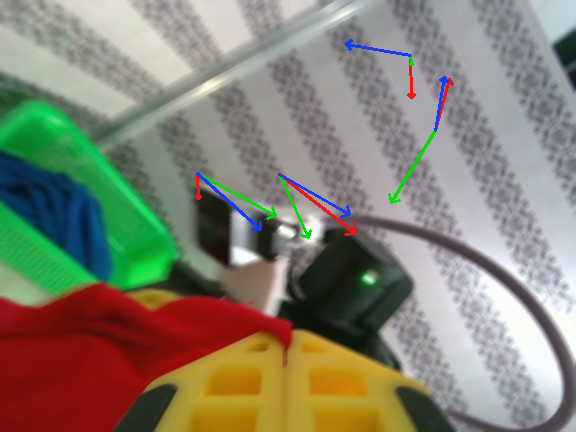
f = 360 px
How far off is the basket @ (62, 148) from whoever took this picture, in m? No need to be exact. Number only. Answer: 0.59
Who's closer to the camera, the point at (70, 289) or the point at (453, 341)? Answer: point at (70, 289)
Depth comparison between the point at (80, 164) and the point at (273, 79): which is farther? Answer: point at (273, 79)
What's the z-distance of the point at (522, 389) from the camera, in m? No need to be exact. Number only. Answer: 0.70
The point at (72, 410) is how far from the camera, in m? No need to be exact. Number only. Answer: 0.12
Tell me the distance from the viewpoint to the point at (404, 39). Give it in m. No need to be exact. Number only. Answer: 0.69
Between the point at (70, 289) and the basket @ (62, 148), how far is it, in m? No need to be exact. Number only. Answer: 0.25
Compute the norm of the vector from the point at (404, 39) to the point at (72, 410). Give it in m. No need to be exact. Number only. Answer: 0.77
